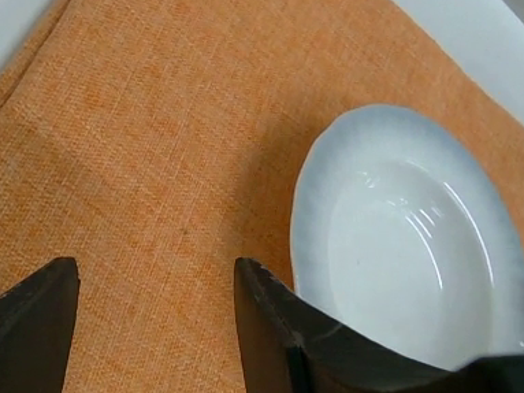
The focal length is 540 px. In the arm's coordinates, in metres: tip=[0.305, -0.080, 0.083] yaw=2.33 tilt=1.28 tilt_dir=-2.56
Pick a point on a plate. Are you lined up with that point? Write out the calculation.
Plate: pixel (413, 238)
Going straight down, the gripper lands at: (83, 304)
Offset right in the picture ≈ 0.190 m
Offset up in the picture ≈ 0.052 m
Picture right, in the arm's axes = (cos(yaw), sin(yaw)) = (cos(2.33), sin(2.33)) = (-0.688, 0.725)
Picture up, in the arm's axes = (-sin(yaw), cos(yaw)) = (-0.725, -0.688)
Move = offset right × picture right + offset up × picture up = 0.190 × (-0.688, 0.725) + 0.052 × (-0.725, -0.688) = (-0.168, 0.102) m
New position = tip + move = (0.305, -0.080) + (-0.168, 0.102) = (0.137, 0.022) m
Distance to move = √((-0.168)² + 0.102²) = 0.197 m
Lined up (within 0.02 m)? 0.197 ≥ 0.02, so no
